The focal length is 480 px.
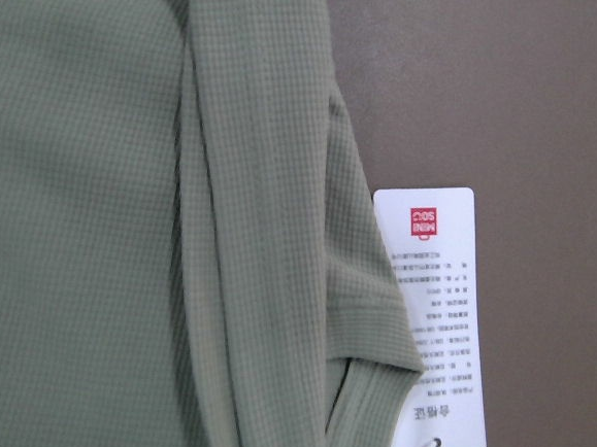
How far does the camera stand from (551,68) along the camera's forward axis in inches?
7.61

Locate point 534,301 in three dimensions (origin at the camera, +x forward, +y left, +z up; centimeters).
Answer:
(18.8, -9.2, -3.0)

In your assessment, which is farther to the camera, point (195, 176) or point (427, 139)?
point (427, 139)

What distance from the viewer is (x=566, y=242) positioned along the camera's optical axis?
0.628 feet

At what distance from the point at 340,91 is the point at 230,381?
0.107 m

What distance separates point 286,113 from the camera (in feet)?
0.516

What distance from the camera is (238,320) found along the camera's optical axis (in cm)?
14.9

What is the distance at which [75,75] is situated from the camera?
0.492 feet

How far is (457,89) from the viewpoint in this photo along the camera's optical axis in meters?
0.184

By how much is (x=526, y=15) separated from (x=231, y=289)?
15.9 cm

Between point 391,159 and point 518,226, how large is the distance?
58mm

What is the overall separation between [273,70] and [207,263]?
0.067 m

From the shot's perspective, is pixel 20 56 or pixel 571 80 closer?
pixel 20 56

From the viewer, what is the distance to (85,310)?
147 mm

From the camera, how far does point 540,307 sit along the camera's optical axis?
188 mm

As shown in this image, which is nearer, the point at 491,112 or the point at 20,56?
the point at 20,56

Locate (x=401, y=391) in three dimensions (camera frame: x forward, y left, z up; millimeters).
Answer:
(173, -37, -60)
